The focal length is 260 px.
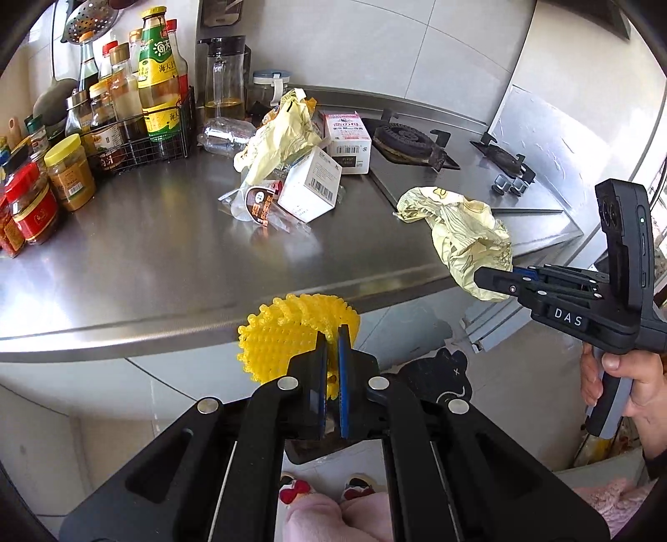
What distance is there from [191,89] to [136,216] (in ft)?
0.97

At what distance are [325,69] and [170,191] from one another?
1.738 feet

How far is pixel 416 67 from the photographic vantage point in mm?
579

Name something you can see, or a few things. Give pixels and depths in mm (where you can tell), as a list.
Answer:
- crushed clear bottle [225, 134]
- steel counter [146, 259]: 222 mm
- wire rack [142, 125]
- oil jug [223, 79]: 312 mm
- clear wrapper [261, 207]
- yellow foam fruit net [292, 334]

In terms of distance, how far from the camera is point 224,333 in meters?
0.21

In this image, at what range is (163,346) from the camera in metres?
0.19

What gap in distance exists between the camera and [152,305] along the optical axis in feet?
0.64

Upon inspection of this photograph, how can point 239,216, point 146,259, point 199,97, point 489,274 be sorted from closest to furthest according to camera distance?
point 489,274 → point 146,259 → point 239,216 → point 199,97

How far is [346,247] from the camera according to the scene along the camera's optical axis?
0.28 metres

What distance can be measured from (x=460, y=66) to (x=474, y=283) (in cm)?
86.6

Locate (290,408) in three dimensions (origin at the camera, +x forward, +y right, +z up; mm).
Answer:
(66, -13, -41)

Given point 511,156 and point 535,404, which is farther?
point 535,404

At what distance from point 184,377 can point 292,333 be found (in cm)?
35.1

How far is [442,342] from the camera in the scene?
1063mm

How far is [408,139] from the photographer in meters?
0.47

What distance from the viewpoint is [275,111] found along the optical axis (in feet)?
1.10

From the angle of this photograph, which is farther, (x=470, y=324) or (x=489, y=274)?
(x=470, y=324)

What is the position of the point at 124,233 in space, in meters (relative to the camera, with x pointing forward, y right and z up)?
(0.235, -0.257, 0.043)
